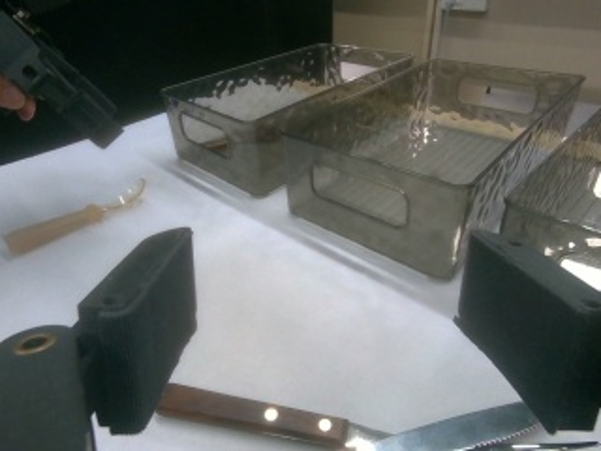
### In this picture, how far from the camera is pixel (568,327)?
Approximately 7.2 centimetres

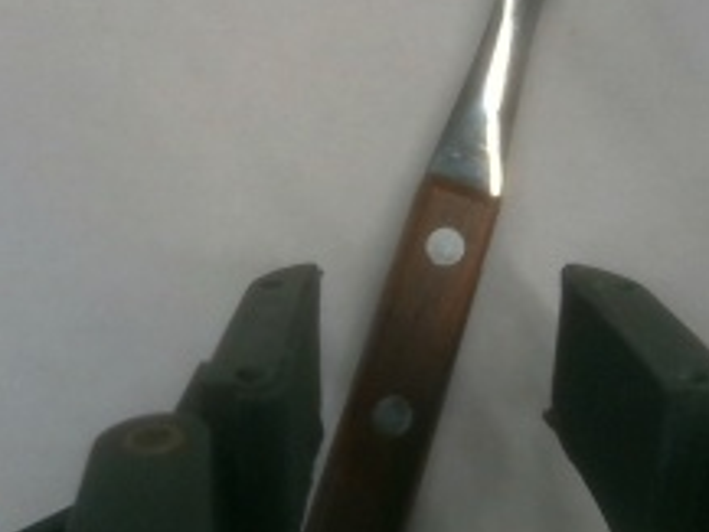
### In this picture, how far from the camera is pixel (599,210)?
Approximately 11.7 centimetres

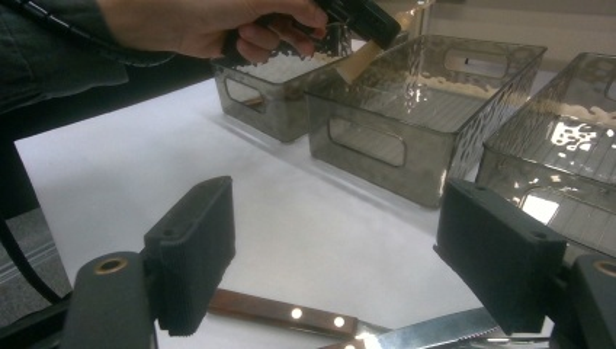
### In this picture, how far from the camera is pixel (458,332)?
Approximately 18.2 centimetres

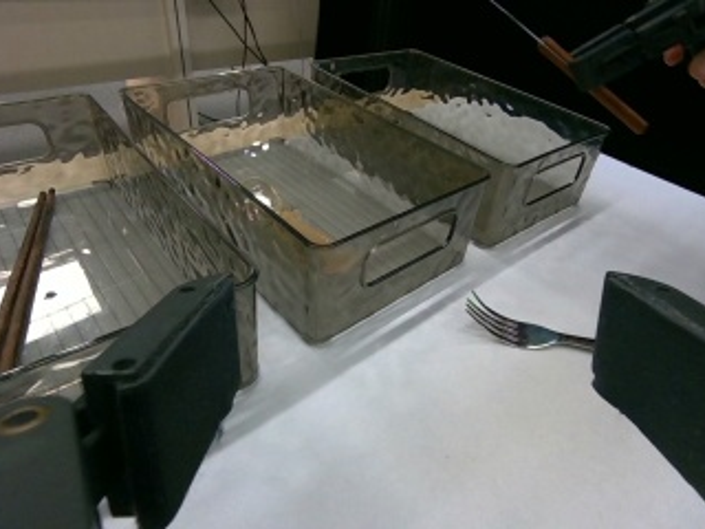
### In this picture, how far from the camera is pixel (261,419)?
Approximately 24.9 centimetres

